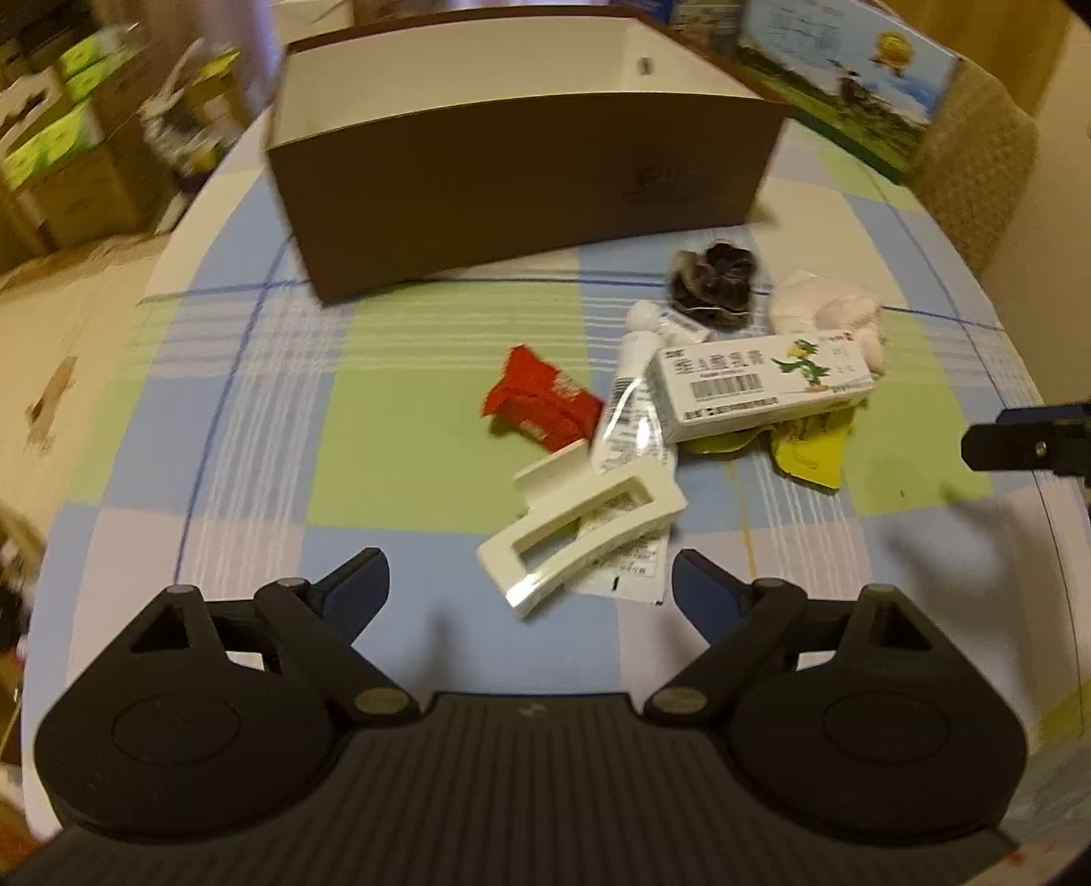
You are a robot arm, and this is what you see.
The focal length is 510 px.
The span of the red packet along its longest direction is 52 mm.
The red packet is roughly 36 mm across.
